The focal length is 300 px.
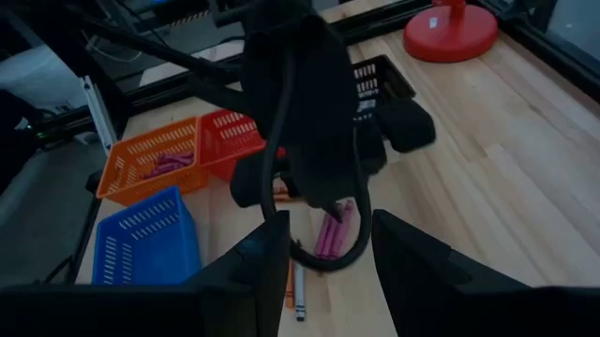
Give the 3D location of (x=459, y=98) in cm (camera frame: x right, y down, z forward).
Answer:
(22.9, -10.3, 44.3)

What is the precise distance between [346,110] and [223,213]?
0.972ft

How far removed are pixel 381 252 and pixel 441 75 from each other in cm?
47.2

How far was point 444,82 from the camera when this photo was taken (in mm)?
471

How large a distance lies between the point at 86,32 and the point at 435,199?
23.52 inches

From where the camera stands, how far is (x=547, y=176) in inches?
13.33

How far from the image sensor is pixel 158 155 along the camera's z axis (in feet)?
1.671

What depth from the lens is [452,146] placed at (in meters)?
0.394

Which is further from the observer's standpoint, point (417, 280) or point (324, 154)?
point (324, 154)

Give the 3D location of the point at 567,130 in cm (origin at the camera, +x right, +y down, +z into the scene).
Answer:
(32.3, -4.7, 36.8)

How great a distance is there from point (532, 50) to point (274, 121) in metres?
0.502

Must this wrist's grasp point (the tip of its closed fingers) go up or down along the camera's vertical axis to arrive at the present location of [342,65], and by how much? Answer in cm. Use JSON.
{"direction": "up", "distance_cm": 7.2}

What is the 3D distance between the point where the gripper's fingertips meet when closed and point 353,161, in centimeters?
10.4

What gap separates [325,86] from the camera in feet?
0.526

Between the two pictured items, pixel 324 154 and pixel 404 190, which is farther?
pixel 404 190

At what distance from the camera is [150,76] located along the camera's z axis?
71.4 cm

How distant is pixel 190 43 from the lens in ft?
8.428

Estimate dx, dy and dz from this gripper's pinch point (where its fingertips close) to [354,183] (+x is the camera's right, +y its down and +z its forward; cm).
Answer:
(2.6, -0.9, 10.6)

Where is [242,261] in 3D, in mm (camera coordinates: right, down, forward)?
(-13, 21, 67)

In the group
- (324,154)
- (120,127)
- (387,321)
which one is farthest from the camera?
(120,127)

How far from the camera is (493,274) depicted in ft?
0.204

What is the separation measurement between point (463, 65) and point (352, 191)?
0.388 meters

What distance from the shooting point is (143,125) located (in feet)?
1.964

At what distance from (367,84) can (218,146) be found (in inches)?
10.23

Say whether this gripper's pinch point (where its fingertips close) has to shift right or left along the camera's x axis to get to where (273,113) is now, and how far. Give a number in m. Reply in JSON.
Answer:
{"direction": "left", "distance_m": 0.026}

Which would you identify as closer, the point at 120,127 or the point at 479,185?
the point at 479,185

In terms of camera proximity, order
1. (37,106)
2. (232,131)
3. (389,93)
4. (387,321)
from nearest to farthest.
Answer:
(387,321) → (389,93) → (232,131) → (37,106)
